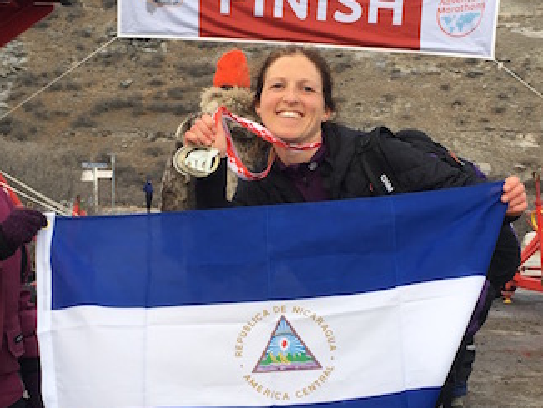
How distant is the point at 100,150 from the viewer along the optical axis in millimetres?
35998

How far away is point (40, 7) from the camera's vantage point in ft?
31.8

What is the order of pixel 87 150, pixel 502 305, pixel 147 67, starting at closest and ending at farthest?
pixel 502 305 → pixel 87 150 → pixel 147 67

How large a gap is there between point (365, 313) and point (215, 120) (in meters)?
0.87

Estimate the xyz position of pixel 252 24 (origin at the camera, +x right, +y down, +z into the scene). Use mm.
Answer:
(-228, -2131, 10366)

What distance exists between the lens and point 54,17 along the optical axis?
154 feet

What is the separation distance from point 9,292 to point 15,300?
51mm

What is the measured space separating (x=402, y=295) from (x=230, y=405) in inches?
27.7

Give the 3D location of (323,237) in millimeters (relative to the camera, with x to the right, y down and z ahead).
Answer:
(182, 117, 2987)

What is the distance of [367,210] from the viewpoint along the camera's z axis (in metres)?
2.99

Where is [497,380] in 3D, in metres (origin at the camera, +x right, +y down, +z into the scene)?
(2.00, 1.56, 7.53)

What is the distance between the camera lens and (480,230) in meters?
3.00

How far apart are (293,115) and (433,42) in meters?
8.13

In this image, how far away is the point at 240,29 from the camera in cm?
1035

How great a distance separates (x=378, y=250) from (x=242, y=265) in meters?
0.48

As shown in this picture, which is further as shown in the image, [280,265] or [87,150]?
[87,150]

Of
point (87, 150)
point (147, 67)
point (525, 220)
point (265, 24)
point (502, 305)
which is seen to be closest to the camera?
point (265, 24)

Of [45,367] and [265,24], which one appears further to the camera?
[265,24]

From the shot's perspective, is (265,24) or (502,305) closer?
(265,24)

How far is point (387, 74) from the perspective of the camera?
43.5m

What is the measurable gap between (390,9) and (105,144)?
27631 mm

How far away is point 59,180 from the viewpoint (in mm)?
29155

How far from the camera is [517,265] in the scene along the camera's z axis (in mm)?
3092
